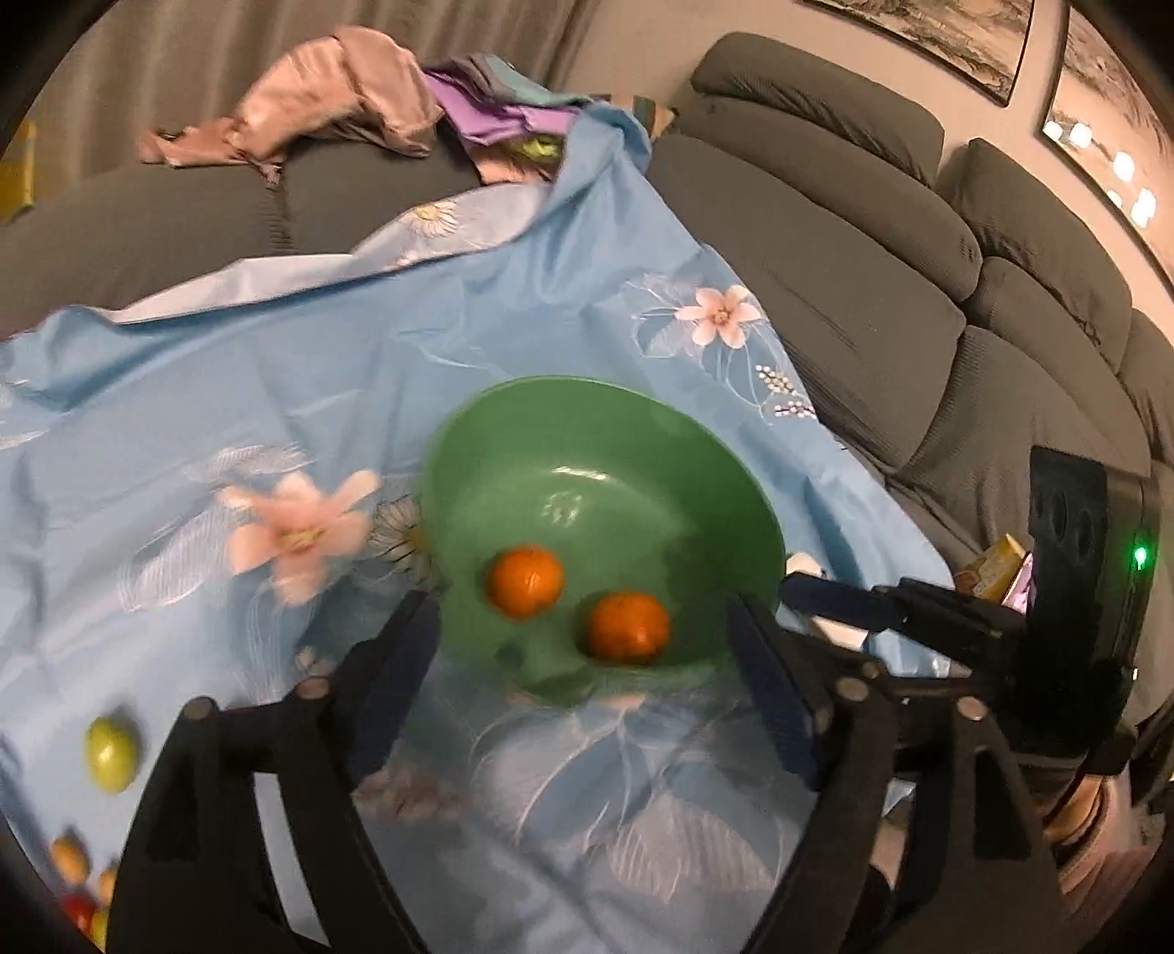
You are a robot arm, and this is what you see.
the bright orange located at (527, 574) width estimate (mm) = 44
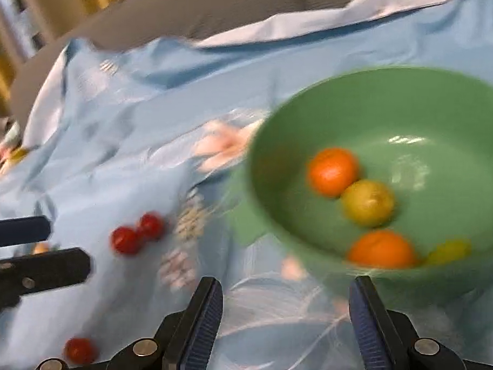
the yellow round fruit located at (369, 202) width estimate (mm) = 39
